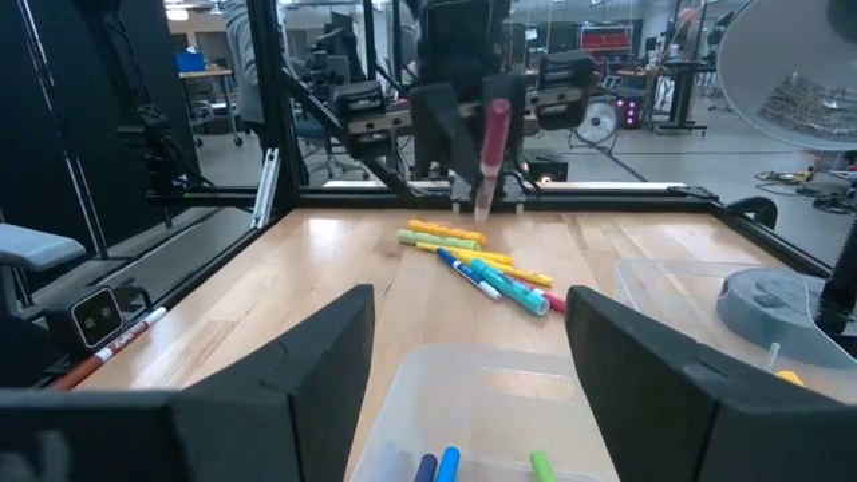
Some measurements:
Sideways move to line up with the pink marker located at (498, 115), please. A rough figure will do. Use a full sentence.
=> In the left-right direction, the pink marker located at (498, 115) is displaced from the claw by 3 cm right.
Along the gripper's pointing direction, would the teal Sharpie marker located at (528, 296) lie beyond a 21 cm advance? Write 1 for yes and 0 for no.
=> 1
Is moving up or moving down in the wrist cam view what aims the gripper at the pink marker located at (498, 115)? Use a full sentence.
=> For the fingers to point right at the pink marker located at (498, 115), the wrist-cam view says move up.
Question for the scene: gripper goes 26 cm ahead in its facing direction — is the pink marker located at (498, 115) still beyond it? Write 1 for yes and 0 for no.
=> 0
Should the hand be moved left or right to match up with the teal Sharpie marker located at (528, 296)? Use a full sentence.
=> Relative to my fingers, the teal Sharpie marker located at (528, 296) is on my right.
